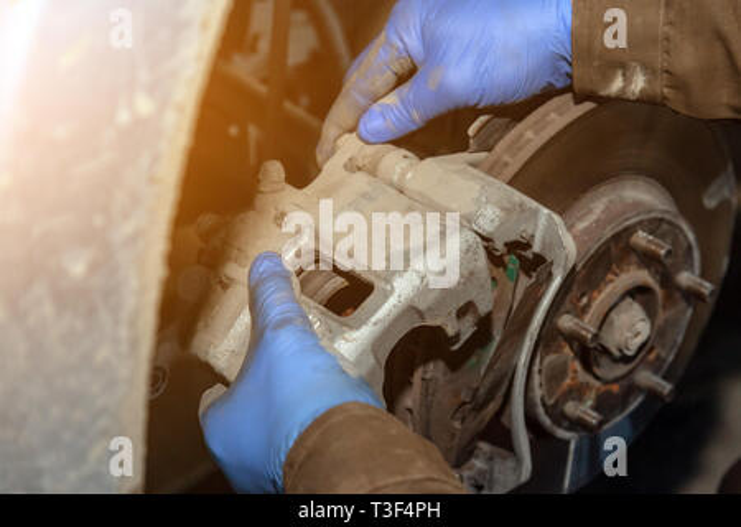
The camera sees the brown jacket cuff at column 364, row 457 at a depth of 647 mm.
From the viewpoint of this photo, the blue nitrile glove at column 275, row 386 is 730 mm away.
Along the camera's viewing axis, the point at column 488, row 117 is 869 mm out.
